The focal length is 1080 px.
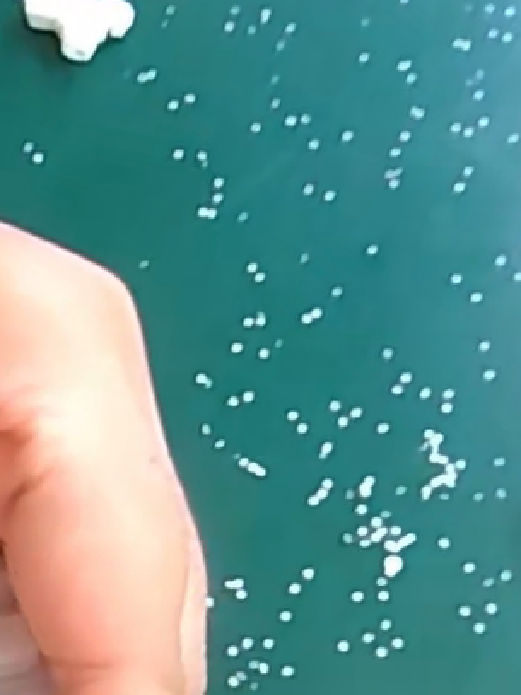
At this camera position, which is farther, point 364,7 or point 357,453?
point 364,7

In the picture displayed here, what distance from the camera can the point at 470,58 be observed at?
24.9 centimetres

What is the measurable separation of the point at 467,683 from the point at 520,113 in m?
0.12

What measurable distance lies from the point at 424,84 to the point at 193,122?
5.1cm

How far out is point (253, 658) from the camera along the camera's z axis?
0.20m

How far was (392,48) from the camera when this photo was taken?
0.25m

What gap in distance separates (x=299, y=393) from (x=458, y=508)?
3.8 cm

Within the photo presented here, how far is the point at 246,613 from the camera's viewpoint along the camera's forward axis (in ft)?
0.65

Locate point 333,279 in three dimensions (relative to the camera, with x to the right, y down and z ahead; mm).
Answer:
(15, -14, 227)

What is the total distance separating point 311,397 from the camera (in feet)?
0.71

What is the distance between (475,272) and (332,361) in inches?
1.39

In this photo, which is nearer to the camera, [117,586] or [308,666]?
[117,586]

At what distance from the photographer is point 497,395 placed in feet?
0.72

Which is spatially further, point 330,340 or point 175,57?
point 175,57

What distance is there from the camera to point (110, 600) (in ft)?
0.40

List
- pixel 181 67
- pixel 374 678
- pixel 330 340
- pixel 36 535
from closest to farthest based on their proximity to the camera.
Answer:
pixel 36 535
pixel 374 678
pixel 330 340
pixel 181 67

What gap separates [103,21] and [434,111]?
7.4cm

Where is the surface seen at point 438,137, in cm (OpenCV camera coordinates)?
(3.7, -4.4, 24.1)

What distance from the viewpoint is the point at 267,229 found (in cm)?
23.0

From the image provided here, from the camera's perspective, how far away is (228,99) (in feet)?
0.79

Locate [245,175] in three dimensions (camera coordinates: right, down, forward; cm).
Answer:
(-0.4, -3.6, 23.6)

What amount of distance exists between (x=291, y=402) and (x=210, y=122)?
0.07 meters

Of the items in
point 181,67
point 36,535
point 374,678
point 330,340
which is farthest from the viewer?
point 181,67
